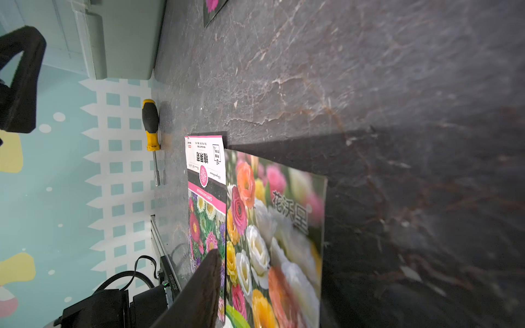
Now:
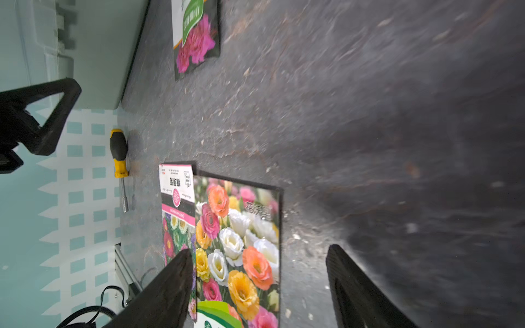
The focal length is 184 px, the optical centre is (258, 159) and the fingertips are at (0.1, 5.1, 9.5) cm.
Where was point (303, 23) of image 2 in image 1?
out of view
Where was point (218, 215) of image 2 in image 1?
[245, 204]
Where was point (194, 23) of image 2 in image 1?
out of view
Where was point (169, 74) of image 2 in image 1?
[197, 21]
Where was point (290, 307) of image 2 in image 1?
out of view
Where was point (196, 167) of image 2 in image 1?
[227, 139]
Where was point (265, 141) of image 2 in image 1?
[349, 88]
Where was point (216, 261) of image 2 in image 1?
[243, 266]
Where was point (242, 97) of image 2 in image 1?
[303, 18]
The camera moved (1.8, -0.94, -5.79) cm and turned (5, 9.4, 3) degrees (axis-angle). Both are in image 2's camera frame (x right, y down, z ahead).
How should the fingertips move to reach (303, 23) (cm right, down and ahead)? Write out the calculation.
In image 1: out of view, so can't triangulate
Depth ~ 12.0 cm
Right of the camera ~ 3.0 cm
Down from the camera ~ -8.3 cm
From the fingertips = (right, down, depth) - fingertips = (3.0, -8.3, 12.0) - (0.1, 5.1, 9.5) = (2.9, -13.4, 2.5) cm
Is that point where the fingertips would close? no
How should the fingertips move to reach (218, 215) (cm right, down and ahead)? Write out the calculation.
In image 1: (245, 204)
Lens distortion: small, but non-square pixels can throw off triangulation
Depth ~ 18.7 cm
Right of the camera ~ -4.1 cm
Down from the camera ~ 5.3 cm
From the fingertips = (right, down, depth) - fingertips = (-4.1, 5.3, 18.7) - (0.1, 5.1, 9.5) = (-4.2, 0.2, 9.2) cm
Is that point where the fingertips would close? no
